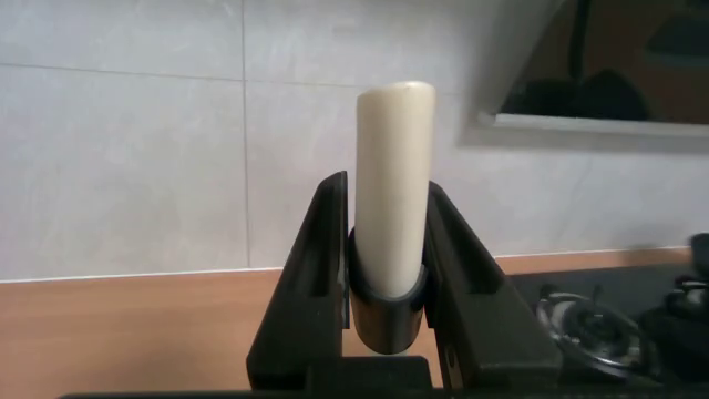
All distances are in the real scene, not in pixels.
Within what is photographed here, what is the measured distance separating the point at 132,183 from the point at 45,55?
0.223 metres

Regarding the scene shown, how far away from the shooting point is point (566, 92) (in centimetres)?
64.0

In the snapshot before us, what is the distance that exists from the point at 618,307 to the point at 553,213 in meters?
0.262

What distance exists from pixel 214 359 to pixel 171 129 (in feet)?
1.263

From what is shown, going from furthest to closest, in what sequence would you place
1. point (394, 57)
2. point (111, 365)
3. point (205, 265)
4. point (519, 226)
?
1. point (519, 226)
2. point (205, 265)
3. point (394, 57)
4. point (111, 365)

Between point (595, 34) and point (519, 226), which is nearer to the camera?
point (595, 34)

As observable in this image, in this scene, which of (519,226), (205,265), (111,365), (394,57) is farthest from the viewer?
(519,226)

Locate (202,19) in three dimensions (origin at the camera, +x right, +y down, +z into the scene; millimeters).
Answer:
(-230, -283, 545)

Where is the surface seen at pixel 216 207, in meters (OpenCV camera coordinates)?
(-0.266, 0.007, 0.701)

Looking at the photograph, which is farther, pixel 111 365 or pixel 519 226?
pixel 519 226

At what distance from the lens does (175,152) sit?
0.631 meters

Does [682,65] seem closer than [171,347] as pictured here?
No

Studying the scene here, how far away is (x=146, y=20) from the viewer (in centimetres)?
53.0

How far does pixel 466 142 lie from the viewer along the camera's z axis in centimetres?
75.5

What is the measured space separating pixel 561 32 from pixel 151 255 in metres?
0.853

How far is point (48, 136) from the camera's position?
1.884 ft

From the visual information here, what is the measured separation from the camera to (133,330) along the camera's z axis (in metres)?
0.575

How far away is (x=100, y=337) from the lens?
21.81 inches

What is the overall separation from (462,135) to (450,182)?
0.348ft

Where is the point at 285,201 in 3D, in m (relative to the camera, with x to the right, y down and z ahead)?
(-0.137, -0.006, 0.728)

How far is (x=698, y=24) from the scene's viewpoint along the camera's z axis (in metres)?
0.629

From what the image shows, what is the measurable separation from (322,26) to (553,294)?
2.456 feet

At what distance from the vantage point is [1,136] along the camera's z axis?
560mm
